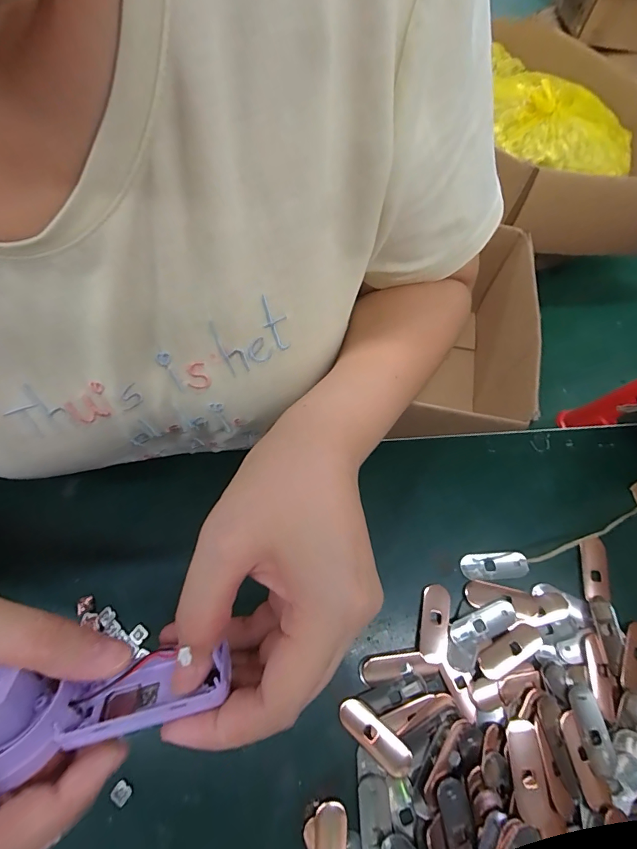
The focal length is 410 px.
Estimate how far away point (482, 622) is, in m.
0.29
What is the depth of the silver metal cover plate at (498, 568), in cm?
31.0
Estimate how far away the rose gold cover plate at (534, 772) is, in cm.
25.0
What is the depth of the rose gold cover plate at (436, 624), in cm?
29.1
